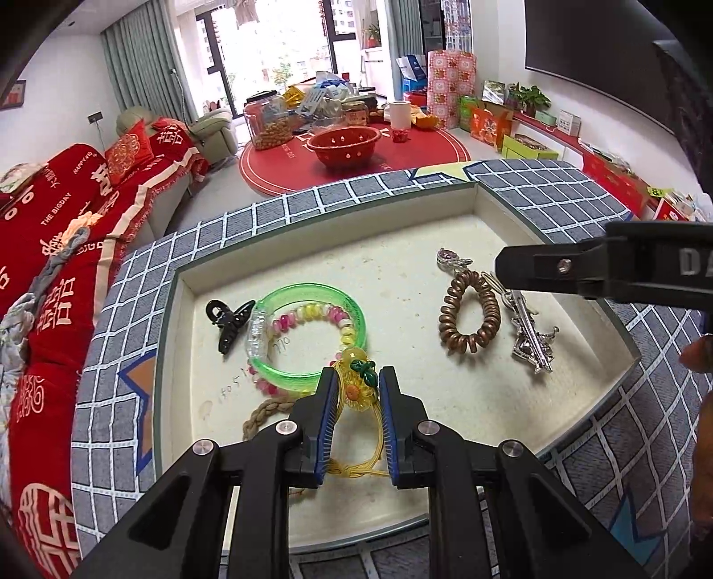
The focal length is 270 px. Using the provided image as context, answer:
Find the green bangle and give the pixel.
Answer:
(312,334)

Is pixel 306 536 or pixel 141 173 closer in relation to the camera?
pixel 306 536

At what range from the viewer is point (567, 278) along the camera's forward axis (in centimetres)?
7.5

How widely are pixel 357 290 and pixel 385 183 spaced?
0.585ft

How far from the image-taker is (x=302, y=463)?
65mm

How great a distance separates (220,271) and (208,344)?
0.065 meters

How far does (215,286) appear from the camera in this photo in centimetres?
21.8

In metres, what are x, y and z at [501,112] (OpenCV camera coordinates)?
(1.075, -1.460, 1.500)

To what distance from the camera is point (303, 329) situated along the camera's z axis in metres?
0.181

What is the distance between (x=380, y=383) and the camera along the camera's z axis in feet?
0.349

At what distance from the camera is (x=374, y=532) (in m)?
0.082

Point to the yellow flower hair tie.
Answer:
(358, 388)

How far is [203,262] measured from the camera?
20.2 centimetres

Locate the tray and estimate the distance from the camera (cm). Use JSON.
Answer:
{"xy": [401, 267], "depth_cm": 20.9}

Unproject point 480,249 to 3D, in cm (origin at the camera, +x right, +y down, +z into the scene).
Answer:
(10.3, -4.7, 21.6)

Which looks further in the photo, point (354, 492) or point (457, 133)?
point (457, 133)

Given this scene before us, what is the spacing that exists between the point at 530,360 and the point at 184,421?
22.3 cm

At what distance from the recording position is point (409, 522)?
8.3 cm

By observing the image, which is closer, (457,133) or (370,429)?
(370,429)

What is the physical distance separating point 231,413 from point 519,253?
0.178 meters
